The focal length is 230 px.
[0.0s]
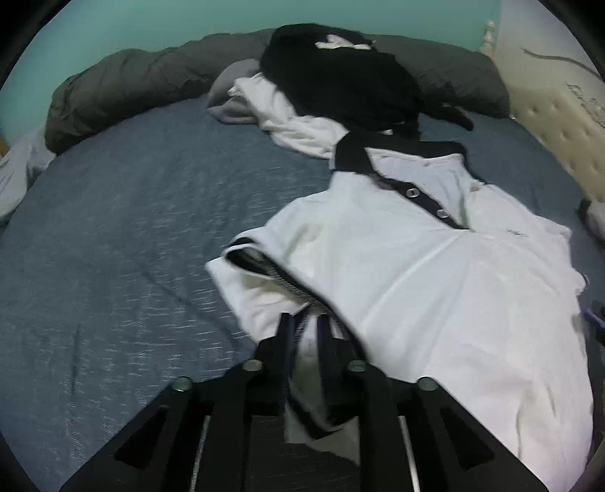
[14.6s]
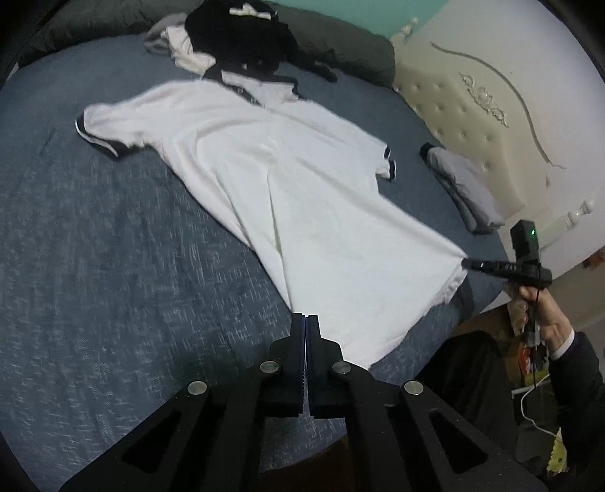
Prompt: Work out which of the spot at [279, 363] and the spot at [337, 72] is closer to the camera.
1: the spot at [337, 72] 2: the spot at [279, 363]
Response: 2

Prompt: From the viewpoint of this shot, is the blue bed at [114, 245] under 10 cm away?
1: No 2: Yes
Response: 1

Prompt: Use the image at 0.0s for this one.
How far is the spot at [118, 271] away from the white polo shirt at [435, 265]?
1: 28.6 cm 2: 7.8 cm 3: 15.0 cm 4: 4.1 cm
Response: 1

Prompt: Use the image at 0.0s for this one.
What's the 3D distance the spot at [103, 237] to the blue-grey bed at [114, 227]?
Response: 1.8 cm

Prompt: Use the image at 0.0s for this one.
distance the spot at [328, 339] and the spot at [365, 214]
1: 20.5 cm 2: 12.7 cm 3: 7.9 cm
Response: 2

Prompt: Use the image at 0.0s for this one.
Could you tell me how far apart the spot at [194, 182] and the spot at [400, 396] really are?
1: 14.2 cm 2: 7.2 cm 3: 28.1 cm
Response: 3

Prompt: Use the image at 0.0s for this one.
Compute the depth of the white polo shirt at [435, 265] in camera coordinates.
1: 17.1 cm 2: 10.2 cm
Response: 1

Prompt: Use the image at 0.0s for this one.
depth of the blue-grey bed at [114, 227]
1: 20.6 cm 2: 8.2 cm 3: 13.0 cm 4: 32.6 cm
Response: 1

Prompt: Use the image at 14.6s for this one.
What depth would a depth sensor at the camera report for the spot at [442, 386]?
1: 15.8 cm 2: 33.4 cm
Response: 2

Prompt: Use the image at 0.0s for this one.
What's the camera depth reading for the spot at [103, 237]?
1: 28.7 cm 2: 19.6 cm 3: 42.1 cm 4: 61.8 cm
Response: 2

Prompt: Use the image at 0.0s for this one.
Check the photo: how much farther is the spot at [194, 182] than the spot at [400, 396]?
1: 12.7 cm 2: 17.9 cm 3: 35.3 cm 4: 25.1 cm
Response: 2

